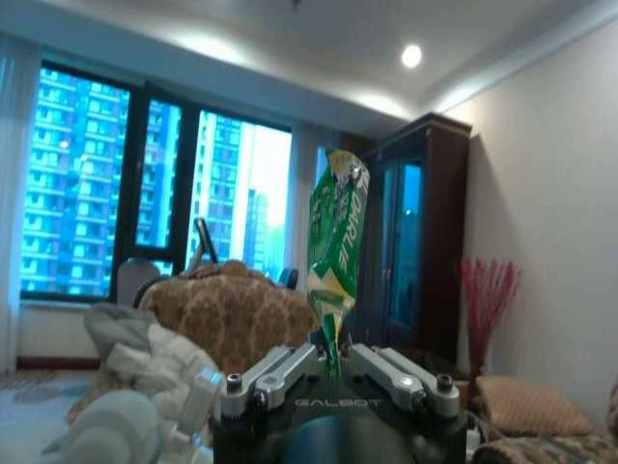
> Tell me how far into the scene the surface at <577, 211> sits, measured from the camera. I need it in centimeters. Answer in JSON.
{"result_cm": 183.0}
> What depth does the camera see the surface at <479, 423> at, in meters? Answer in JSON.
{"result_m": 1.510}
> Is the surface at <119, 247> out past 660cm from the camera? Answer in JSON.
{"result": false}
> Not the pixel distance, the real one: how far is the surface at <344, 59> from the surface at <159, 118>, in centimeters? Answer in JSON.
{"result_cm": 210.5}
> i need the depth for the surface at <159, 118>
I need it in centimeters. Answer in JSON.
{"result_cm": 351.3}
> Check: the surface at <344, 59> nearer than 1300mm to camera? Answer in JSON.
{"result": false}
